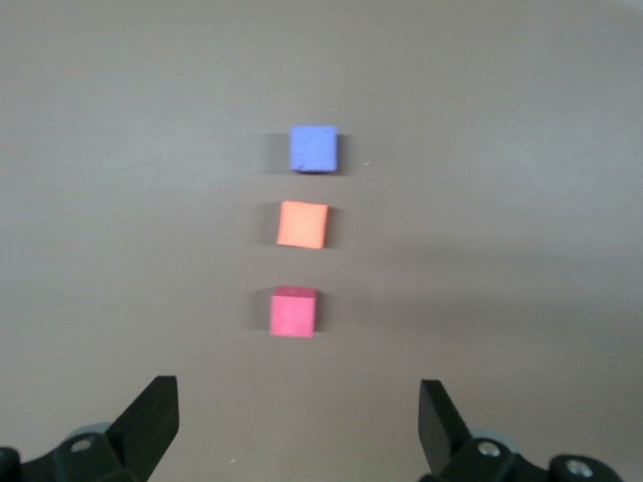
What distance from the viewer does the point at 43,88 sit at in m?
0.614

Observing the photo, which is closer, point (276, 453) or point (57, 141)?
point (57, 141)

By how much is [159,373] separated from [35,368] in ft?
0.669

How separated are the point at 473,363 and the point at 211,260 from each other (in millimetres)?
446

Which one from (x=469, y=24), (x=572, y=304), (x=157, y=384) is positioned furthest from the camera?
(x=572, y=304)

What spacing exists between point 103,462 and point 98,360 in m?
0.645

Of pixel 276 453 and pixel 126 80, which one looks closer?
pixel 126 80

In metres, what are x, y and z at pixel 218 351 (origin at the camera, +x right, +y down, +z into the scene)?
(-0.166, 0.177, 0.653)

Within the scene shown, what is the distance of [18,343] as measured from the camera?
2.153 feet

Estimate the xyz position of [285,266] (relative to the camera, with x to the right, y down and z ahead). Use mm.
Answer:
(-56, 40, 638)

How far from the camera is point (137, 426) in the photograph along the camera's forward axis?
0.118 m

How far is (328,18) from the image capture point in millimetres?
597

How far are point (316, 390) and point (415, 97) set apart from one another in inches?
18.90

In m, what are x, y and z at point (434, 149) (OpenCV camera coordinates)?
(0.170, -0.137, 0.615)

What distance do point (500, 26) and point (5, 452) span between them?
0.701m

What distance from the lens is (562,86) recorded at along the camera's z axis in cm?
60.2

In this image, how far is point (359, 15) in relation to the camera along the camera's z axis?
0.596m

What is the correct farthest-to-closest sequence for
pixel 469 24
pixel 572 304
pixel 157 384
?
pixel 572 304 > pixel 469 24 > pixel 157 384

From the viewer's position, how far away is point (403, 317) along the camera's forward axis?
642mm

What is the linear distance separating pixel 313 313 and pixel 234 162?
0.255m

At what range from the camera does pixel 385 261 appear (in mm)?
634

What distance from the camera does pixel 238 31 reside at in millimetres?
601
